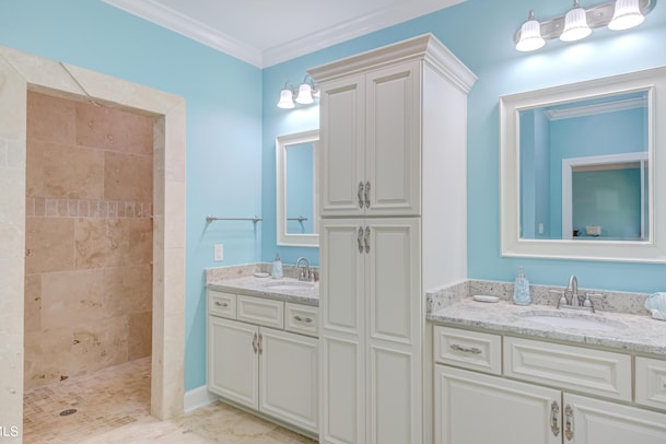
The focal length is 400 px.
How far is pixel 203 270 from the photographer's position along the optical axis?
9.63 ft

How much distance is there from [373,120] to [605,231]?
50.7 inches

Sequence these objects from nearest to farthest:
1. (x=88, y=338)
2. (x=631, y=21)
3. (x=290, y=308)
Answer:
(x=631, y=21), (x=290, y=308), (x=88, y=338)

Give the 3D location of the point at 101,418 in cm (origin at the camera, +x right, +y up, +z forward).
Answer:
(-156, -132, 270)

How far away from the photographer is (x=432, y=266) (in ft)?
6.48

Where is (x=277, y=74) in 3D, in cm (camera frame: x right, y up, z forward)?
(-46, 121, 329)

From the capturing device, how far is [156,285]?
8.92 ft

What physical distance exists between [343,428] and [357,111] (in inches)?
65.4

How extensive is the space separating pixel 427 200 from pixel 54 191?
3128 mm

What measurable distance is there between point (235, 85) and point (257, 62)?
0.33 m

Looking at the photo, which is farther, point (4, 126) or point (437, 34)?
point (437, 34)

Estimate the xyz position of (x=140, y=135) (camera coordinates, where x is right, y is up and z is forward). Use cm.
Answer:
(-191, 86, 395)

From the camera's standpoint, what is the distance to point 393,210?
1.95 metres

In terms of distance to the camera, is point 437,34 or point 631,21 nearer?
point 631,21

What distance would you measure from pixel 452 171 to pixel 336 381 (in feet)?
4.25

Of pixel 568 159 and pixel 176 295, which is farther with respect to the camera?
pixel 176 295

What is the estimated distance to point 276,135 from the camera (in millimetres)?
3291

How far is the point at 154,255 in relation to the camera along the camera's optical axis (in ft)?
8.95

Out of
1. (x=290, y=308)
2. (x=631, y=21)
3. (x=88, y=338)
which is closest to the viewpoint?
(x=631, y=21)

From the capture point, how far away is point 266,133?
3.37 m

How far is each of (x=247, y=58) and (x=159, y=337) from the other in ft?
7.35

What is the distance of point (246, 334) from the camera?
8.76 feet

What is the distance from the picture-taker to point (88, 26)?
7.60ft
